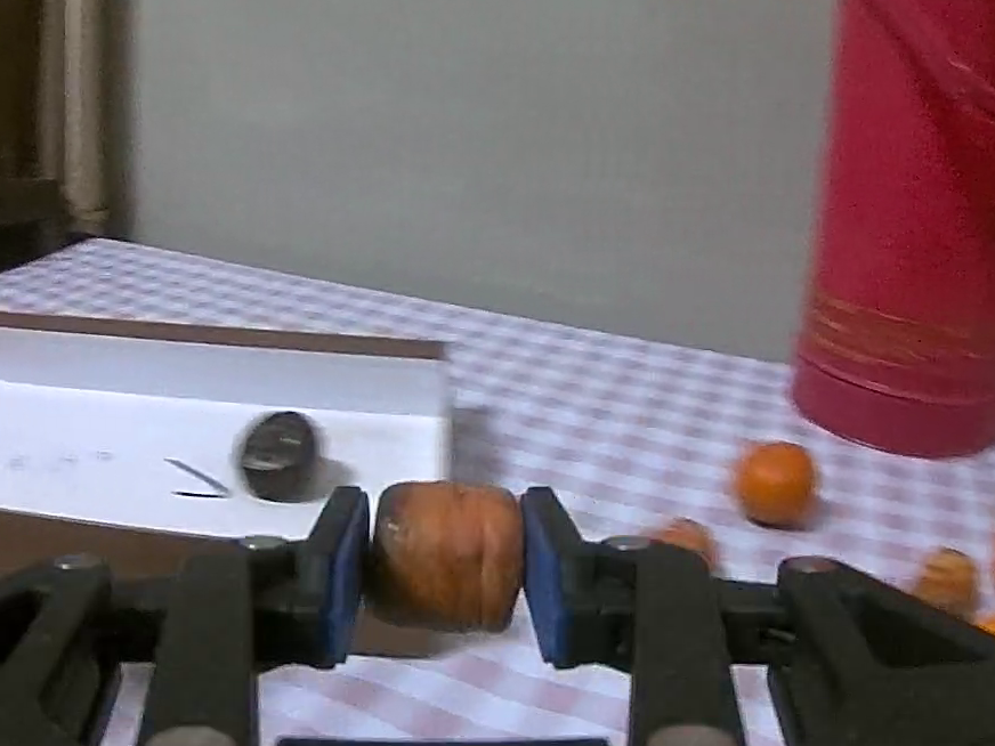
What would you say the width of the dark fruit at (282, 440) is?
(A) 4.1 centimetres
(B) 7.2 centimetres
A

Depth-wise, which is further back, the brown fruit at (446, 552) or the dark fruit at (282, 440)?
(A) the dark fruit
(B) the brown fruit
A

